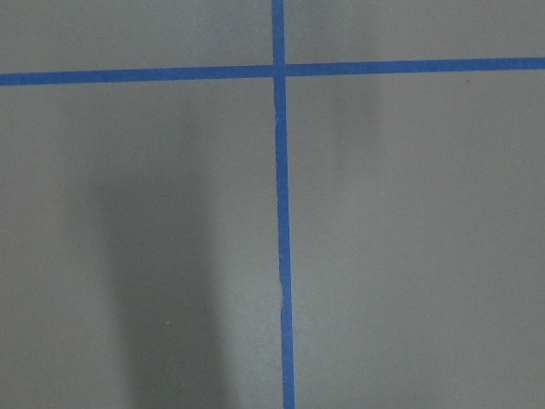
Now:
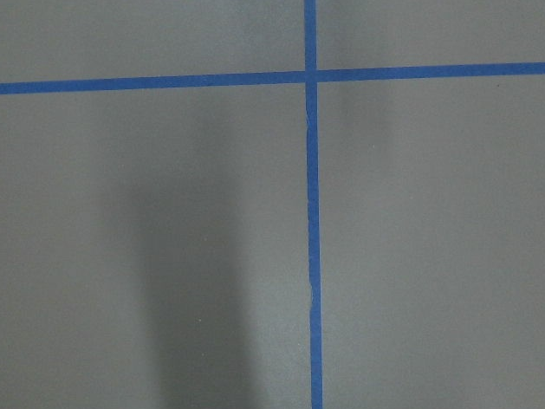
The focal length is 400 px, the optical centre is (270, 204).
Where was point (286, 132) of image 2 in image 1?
[254, 128]
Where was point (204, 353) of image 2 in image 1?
[172, 356]
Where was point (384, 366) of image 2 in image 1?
[356, 365]
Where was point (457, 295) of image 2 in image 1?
[428, 292]
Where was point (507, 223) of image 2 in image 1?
[477, 219]
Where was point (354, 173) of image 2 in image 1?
[324, 170]
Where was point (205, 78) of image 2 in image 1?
[169, 72]
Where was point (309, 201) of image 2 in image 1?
[279, 199]
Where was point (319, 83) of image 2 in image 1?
[288, 78]
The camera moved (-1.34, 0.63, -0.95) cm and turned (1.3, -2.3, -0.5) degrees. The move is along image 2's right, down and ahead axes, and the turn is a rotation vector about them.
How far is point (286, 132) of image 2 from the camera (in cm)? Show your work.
Match in image 1: (254, 128)
Lens distortion: small
Corrected for the turn = (254, 128) rotated by (-1.3, 2.3, 0.5) degrees = (271, 137)
Disparity in x = 271 − 286 = -15 px
Pixels from centre = 271 − 270 = 1 px
Depth = (focal length × move right − pixels from centre × move ahead) ÷ disparity = (400 × (-1.34) − 1 × (-0.95)) ÷ (-15) = (-536 − (-0.95)) ÷ (-15) = -535.05 ÷ (-15) = 35.7 cm
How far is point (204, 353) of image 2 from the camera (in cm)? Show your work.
Match in image 1: (172, 356)
Lens distortion: small
Corrected for the turn = (172, 356) rotated by (-1.3, 2.3, 0.5) degrees = (187, 364)
Disparity in x = 187 − 204 = -17 px
Pixels from centre = 187 − 270 = -83 px
Depth = (focal length × move right − pixels from centre × move ahead) ÷ disparity = (400 × (-1.34) − (-83) × (-0.95)) ÷ (-17) = (-536 − 78.85) ÷ (-17) = -614.85 ÷ (-17) = 36.2 cm
